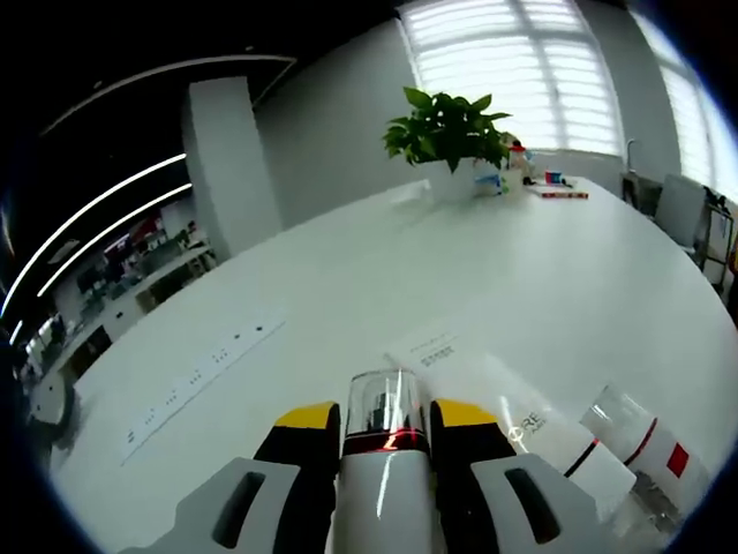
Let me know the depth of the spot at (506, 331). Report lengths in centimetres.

16.7 cm, roughly.

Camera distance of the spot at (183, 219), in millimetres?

The depth is 3496 mm.

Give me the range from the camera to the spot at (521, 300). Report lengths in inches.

It's 7.6 in away.

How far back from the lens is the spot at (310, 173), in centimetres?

I'd say 265.5 cm.

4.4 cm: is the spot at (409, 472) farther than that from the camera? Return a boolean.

true

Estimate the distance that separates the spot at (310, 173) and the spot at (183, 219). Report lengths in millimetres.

3141 mm or so.

